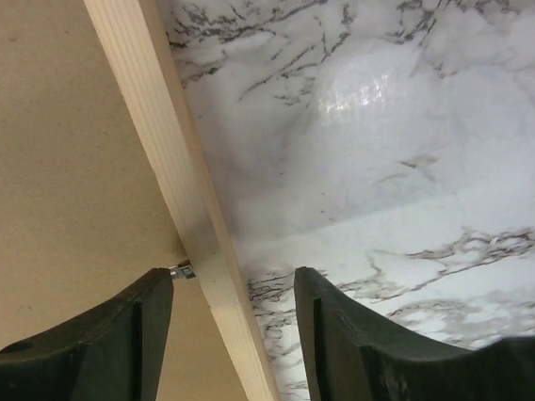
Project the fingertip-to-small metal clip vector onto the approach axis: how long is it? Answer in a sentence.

To be level with the small metal clip, the gripper must still advance 15 mm.

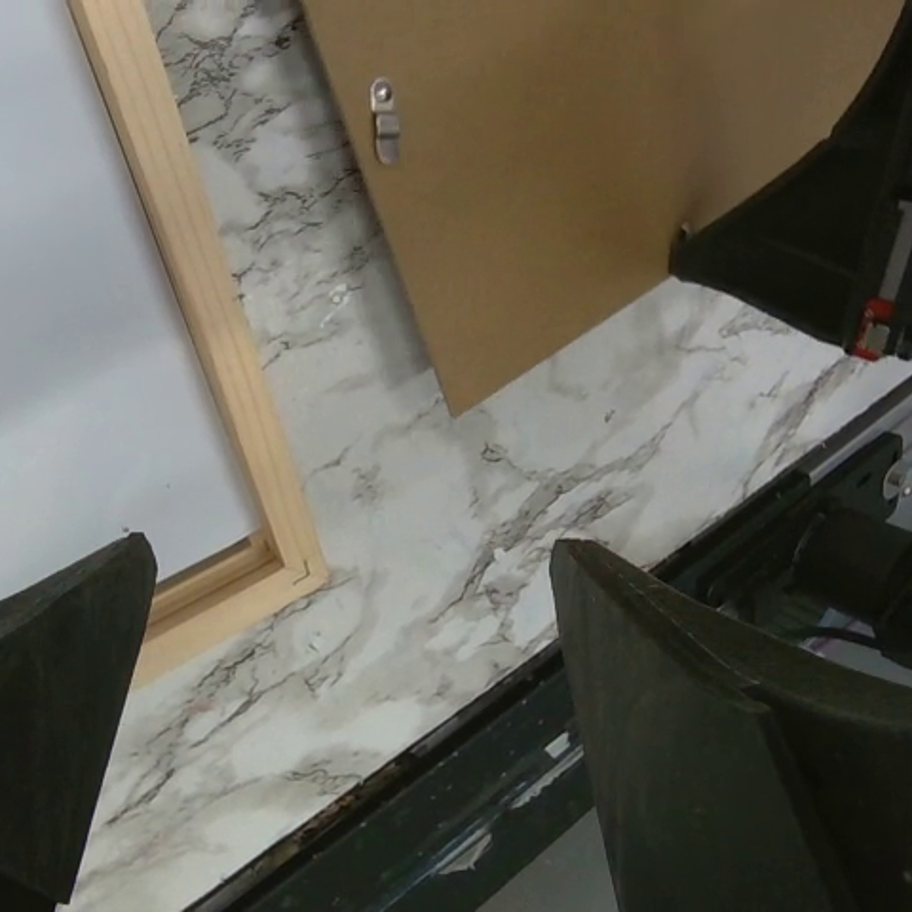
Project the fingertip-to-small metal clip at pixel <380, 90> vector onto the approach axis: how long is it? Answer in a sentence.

To be level with the small metal clip at pixel <380, 90>, the gripper must still advance 153 mm.

